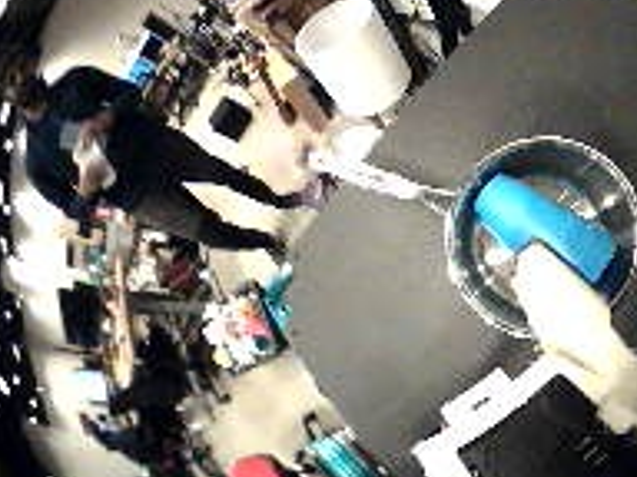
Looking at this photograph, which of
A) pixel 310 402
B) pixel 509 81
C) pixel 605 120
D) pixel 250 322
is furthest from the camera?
pixel 310 402

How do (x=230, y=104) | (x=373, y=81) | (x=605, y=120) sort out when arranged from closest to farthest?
(x=605, y=120) < (x=373, y=81) < (x=230, y=104)

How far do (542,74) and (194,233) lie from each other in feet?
4.411

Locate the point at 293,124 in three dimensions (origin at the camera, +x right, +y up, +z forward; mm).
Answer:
(-226, 855, 1859)

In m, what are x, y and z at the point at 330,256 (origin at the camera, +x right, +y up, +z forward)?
(0.018, -0.030, 0.431)

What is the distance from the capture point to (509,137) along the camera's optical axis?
24.3 centimetres

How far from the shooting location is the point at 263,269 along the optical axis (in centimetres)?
180.8

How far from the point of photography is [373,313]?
1.200 feet

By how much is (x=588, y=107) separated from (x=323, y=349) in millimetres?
535

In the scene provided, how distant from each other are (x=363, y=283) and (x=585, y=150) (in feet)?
1.079

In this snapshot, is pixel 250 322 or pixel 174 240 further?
pixel 174 240

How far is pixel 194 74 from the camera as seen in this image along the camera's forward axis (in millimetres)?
3284

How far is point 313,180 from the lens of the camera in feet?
5.169

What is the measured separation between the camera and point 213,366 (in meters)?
2.383

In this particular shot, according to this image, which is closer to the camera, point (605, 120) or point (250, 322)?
point (605, 120)

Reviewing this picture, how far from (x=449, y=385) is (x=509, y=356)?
0.085m

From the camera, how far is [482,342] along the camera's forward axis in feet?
0.839

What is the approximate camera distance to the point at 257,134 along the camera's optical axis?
2202 mm

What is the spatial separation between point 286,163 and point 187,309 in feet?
4.632

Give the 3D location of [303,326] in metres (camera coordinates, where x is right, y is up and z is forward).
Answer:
(-0.031, -0.153, 0.455)

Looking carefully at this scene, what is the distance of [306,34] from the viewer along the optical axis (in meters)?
0.726

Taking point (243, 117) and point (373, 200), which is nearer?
point (373, 200)

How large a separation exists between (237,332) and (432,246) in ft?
4.356
